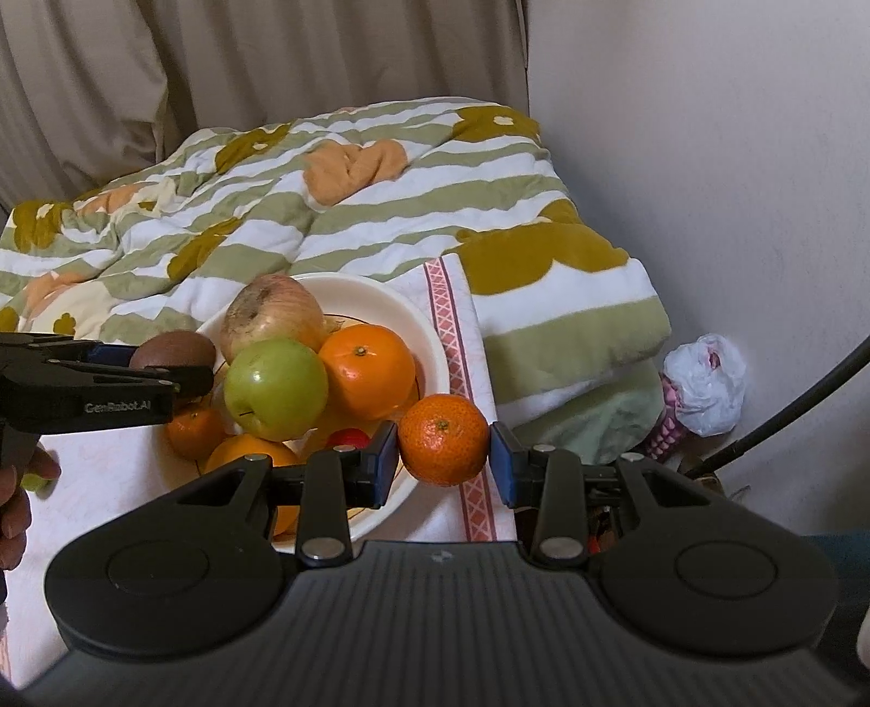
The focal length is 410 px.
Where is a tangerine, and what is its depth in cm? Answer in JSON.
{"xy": [443, 439], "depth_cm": 12.5}
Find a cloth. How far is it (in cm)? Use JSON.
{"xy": [473, 506], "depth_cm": 20.3}
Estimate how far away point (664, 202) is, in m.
0.62
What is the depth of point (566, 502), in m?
0.07
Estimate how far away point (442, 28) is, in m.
1.01
